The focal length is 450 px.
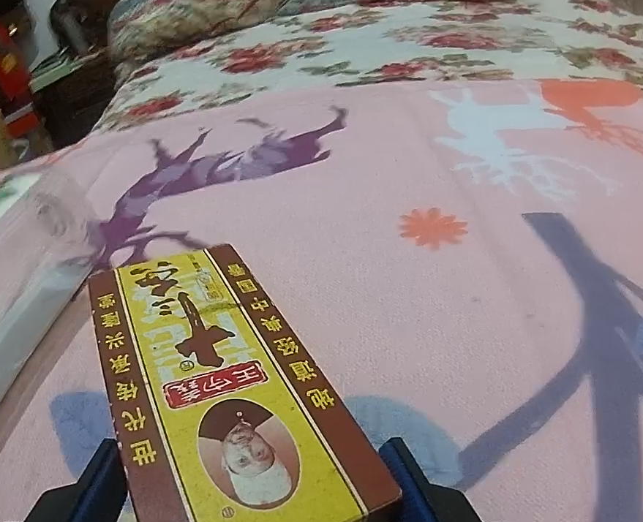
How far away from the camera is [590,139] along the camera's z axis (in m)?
0.290

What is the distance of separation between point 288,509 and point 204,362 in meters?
0.051

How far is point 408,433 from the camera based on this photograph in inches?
5.18

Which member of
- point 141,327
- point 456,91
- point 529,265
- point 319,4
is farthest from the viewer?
point 319,4

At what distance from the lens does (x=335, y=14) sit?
44.54 inches

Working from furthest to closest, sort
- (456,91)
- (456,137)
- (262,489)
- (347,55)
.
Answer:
(347,55) > (456,91) > (456,137) > (262,489)

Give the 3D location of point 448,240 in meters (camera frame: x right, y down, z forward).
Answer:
(0.059, -0.011, 0.206)

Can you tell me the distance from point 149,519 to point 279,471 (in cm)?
3.2

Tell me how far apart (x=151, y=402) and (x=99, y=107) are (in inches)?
75.31

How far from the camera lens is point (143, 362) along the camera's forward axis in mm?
120

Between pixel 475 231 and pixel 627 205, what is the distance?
0.355 ft

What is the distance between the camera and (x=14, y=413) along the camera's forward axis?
0.152m

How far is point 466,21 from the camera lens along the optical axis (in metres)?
0.938

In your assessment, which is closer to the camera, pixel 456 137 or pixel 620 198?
pixel 620 198

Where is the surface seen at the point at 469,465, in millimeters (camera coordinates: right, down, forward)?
(47, 59, 120)

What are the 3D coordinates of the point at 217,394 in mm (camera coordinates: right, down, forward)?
(-27, 35, 113)

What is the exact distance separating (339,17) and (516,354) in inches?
46.88

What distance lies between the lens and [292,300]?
0.184 meters

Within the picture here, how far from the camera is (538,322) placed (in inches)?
6.32

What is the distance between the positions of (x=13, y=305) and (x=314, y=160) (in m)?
0.199

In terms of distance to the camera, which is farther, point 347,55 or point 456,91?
point 347,55

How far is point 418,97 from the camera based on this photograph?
37.4 cm

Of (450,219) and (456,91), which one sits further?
(456,91)
